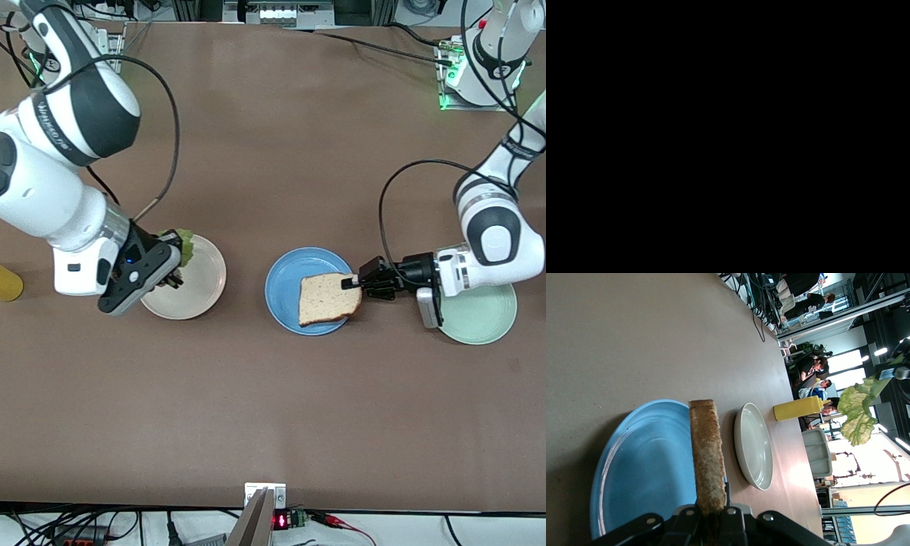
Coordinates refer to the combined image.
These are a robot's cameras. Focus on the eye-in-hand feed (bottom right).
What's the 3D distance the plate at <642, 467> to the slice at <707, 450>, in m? approx 0.124 metres
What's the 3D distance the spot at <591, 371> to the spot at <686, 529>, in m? approx 0.172 metres
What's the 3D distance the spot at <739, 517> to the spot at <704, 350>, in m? approx 0.366 metres
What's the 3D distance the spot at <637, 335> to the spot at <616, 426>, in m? approx 0.120 metres
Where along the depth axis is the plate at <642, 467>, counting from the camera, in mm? Roughly 219 millimetres from the viewpoint.
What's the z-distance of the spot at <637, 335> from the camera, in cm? I'd say 26.6 centimetres.
